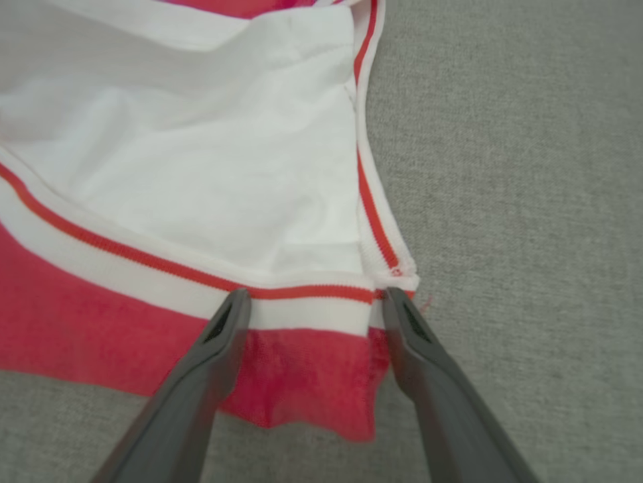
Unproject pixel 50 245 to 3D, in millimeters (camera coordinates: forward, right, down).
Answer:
(112, -97, 1)

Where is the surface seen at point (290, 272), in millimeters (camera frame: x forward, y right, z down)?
(107, -10, 10)

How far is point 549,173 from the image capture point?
0.132 m

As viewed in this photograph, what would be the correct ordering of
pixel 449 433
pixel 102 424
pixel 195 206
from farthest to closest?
pixel 195 206, pixel 102 424, pixel 449 433

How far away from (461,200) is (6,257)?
0.166 m

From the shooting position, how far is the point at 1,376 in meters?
0.097

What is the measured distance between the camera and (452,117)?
145mm

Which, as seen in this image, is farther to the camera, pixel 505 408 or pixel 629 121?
pixel 629 121

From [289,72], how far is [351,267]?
9.0 cm

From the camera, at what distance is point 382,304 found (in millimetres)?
101

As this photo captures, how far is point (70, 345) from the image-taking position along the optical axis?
0.326 feet

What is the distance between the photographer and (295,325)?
0.098m

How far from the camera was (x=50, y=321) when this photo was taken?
0.102m

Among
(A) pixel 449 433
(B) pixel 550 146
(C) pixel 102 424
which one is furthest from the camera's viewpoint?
(B) pixel 550 146

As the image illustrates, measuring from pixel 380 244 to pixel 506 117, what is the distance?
8.7 centimetres

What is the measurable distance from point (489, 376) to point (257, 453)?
72 millimetres

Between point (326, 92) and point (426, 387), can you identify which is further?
point (326, 92)

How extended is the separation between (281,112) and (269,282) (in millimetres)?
73

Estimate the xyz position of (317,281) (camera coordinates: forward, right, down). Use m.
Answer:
(0.102, -0.002, 0.012)

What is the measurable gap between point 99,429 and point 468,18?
248mm

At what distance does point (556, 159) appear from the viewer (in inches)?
5.34

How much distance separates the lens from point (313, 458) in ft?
0.288
